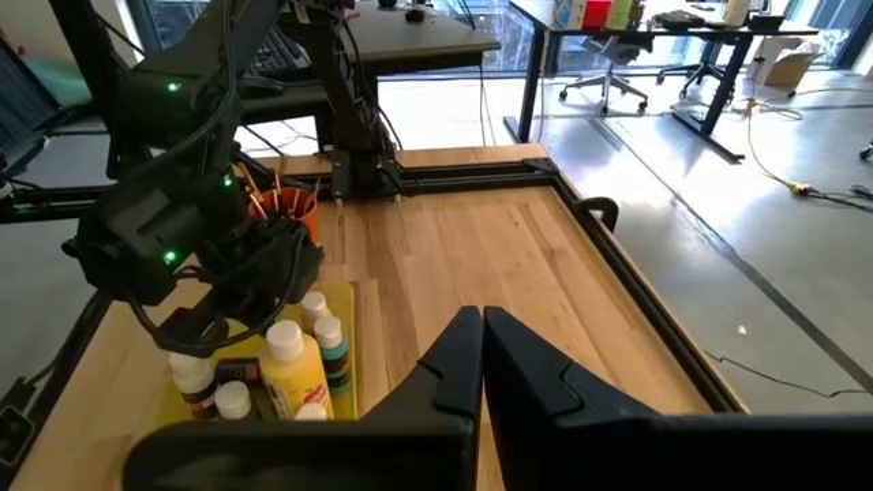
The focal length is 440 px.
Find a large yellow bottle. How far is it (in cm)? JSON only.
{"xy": [292, 368], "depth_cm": 36.2}
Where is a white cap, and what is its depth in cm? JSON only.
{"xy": [283, 334], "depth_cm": 35.9}
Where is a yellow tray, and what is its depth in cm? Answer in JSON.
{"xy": [171, 408], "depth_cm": 47.7}
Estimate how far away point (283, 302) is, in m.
0.376
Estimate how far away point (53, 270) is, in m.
1.892
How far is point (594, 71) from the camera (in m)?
3.709
